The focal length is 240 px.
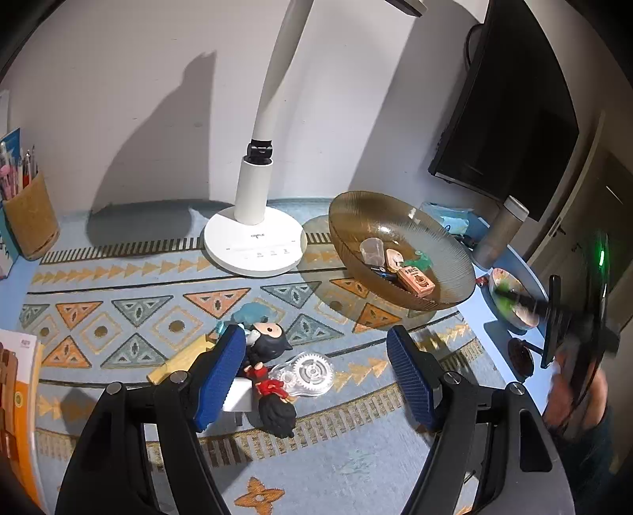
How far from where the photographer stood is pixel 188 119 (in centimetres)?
28.2

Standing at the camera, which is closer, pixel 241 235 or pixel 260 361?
pixel 260 361

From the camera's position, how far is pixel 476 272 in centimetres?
50.7

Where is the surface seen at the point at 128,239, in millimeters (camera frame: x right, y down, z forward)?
(-285, -38, 294)

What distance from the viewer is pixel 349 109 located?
0.359 m

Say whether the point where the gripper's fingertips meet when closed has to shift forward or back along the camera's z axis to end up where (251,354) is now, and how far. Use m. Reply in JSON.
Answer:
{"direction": "forward", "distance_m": 0.078}

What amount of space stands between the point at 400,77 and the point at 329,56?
0.145 m

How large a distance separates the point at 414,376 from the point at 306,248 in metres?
0.300

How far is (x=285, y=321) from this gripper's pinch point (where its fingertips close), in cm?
15.7

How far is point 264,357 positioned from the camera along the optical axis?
21.6 cm

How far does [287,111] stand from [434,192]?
17.43 inches

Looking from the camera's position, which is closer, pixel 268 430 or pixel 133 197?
pixel 268 430

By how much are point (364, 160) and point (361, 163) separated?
11 mm

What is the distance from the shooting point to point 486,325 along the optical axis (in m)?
0.373

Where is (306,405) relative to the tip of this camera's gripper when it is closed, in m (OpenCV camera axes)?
(-0.007, 0.105, 0.082)

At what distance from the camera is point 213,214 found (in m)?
0.388

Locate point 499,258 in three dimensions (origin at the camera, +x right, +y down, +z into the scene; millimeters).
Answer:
(515, -15, 531)

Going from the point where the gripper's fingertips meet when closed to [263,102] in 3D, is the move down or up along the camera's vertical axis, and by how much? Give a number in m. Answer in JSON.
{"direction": "up", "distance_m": 0.237}

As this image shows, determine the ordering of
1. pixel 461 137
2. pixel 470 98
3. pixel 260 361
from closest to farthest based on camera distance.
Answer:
1. pixel 260 361
2. pixel 470 98
3. pixel 461 137

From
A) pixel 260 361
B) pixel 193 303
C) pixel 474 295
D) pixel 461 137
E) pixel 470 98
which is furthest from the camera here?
pixel 474 295

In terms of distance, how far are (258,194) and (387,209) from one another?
10.35 inches

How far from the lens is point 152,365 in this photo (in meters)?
0.192

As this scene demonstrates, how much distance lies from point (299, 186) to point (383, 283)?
265 mm

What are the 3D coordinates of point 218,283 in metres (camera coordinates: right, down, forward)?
(-0.121, 0.025, 0.293)

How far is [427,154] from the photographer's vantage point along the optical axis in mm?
477

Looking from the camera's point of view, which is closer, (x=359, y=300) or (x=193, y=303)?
(x=193, y=303)

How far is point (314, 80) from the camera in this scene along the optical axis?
0.304m
